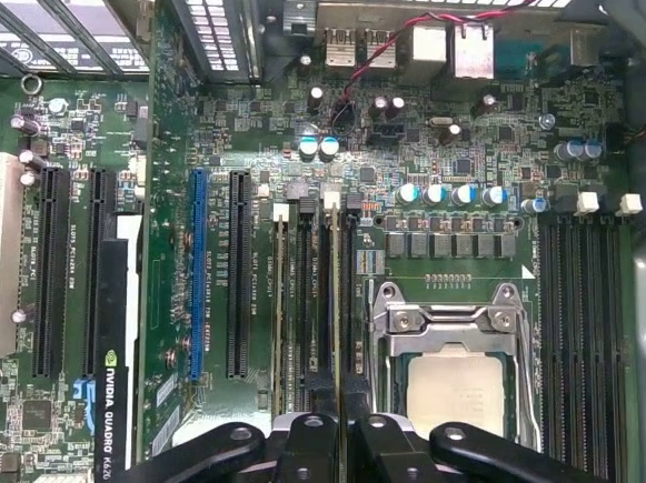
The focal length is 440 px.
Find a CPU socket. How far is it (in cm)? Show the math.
Pixel: (459, 372)
Endpoints: (370, 364), (532, 367)
Span in pixels = √((532 − 370)² + (367 − 364)²) = 162 px
Physical span ≈ 7.4 cm
Distance from the camera = focal length × physical span ÷ span in pixels = 440 × 7.4 ÷ 162 = 20.1 cm
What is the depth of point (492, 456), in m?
0.09
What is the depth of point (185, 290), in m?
0.17
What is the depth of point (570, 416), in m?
0.20
